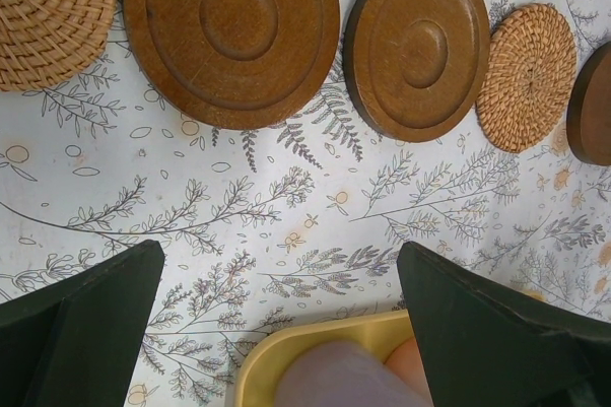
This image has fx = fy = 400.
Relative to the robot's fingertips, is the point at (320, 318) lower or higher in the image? Lower.
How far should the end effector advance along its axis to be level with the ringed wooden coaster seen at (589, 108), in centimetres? 18.4
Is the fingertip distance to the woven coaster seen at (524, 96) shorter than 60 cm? Yes.
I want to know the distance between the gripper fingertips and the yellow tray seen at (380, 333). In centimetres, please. 18.3
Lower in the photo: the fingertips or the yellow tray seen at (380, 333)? The yellow tray seen at (380, 333).
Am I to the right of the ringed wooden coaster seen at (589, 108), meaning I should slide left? No.
